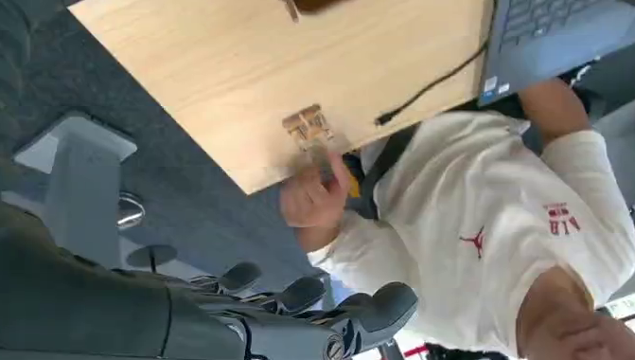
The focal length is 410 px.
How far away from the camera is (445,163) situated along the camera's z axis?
697mm

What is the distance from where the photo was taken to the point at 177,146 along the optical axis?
159.5 cm

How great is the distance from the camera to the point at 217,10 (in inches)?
14.03

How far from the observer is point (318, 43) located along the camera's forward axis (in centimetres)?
42.8

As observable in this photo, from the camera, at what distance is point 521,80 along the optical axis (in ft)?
1.952

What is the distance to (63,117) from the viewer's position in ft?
4.183

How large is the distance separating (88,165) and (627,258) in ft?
4.631

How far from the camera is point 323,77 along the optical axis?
1.541 ft

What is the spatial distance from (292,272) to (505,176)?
295.1cm

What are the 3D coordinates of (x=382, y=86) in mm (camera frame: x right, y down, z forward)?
(80, -115, 521)

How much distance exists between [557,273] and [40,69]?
132.9cm

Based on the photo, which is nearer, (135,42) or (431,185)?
(135,42)

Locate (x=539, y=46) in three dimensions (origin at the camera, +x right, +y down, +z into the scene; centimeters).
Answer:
(28.1, -16.9, 54.5)

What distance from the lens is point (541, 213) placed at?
626mm

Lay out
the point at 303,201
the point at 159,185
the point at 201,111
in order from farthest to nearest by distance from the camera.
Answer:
the point at 159,185, the point at 303,201, the point at 201,111

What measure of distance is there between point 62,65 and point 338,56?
1.043 meters

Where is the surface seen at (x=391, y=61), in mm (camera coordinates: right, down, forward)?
(84, -137, 487)

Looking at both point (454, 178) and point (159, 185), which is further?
point (159, 185)

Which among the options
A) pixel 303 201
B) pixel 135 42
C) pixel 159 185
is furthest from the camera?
pixel 159 185

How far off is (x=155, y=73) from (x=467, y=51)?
1.200ft

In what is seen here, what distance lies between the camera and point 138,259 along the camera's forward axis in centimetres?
229.2

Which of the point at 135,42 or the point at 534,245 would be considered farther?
the point at 534,245

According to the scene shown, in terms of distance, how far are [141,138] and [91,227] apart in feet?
1.373
